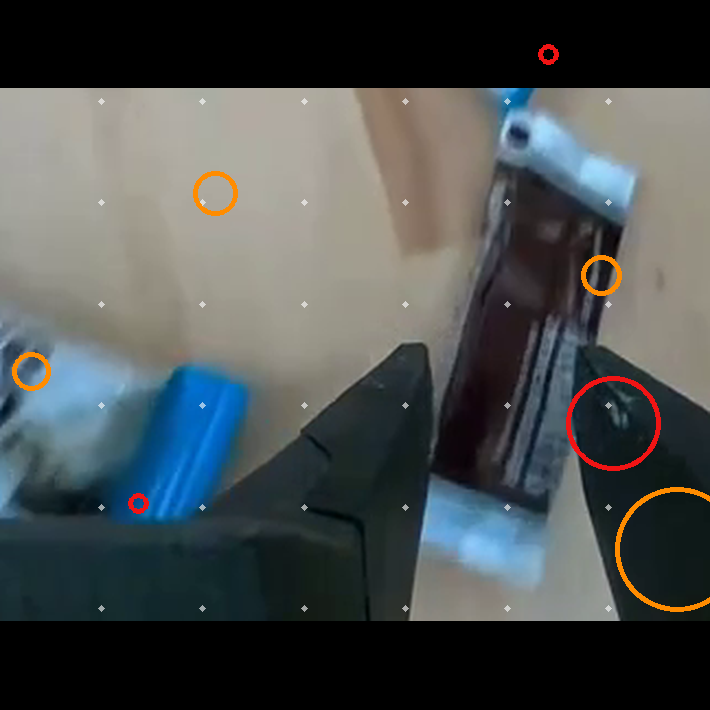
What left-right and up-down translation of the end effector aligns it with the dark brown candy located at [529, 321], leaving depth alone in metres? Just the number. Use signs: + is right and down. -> (0.005, -0.001)
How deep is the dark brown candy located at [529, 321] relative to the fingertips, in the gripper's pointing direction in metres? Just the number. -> 0.020
